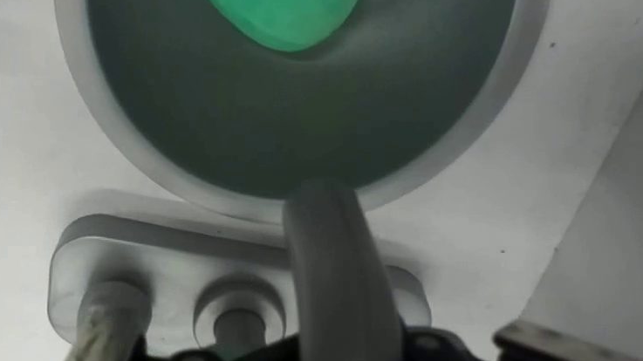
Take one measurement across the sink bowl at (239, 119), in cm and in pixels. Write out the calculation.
Real span ≈ 15.5 cm
Edge pixels: (74, 80), (518, 80)
Apparent span = 518 - 74 = 444 px
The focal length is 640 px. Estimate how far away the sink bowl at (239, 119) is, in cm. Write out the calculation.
Depth = focal length * real span / apparent span = 640 * 15.5 / 444 = 22.3 cm
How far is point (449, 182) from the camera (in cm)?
24.8
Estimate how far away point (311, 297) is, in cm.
13.1
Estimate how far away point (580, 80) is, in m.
0.228
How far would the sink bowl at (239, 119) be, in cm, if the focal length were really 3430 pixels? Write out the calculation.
Depth = focal length * real span / apparent span = 3430 * 15.5 / 444 = 119.7 cm
